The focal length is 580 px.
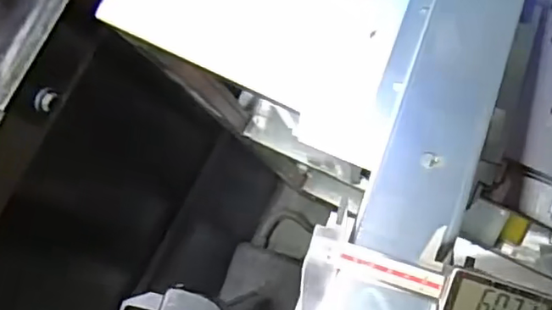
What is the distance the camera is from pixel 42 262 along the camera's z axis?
121.3 centimetres

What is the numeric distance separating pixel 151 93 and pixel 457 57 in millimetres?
903

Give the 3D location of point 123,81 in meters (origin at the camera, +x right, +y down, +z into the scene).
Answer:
(-0.274, -0.131, 1.207)

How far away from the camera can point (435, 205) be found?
32.9 centimetres

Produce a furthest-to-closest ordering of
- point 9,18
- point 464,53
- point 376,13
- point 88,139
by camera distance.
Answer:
point 88,139, point 9,18, point 376,13, point 464,53

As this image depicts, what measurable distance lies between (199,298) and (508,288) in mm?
400

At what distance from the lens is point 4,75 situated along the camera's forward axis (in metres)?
0.553

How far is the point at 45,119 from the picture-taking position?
1.974 ft

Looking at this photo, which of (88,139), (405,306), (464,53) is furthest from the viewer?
(88,139)

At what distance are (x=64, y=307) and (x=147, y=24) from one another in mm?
903

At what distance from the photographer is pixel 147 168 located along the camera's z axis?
1323mm

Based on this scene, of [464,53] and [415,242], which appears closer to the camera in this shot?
[415,242]

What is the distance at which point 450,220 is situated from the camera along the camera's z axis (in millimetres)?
323

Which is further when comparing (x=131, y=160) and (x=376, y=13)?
(x=131, y=160)

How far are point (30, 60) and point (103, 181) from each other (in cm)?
75.5

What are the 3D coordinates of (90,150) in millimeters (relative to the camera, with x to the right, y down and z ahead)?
(-343, -2, 1227)

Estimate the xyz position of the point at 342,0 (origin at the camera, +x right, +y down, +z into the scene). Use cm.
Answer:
(5.6, -12.3, 48.7)

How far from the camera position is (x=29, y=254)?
118.5 cm

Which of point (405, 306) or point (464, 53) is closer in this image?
point (405, 306)

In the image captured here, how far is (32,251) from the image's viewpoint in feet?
3.909

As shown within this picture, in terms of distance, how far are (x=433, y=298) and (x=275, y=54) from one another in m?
0.259

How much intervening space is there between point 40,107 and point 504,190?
0.416 m

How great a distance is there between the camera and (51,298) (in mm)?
1233
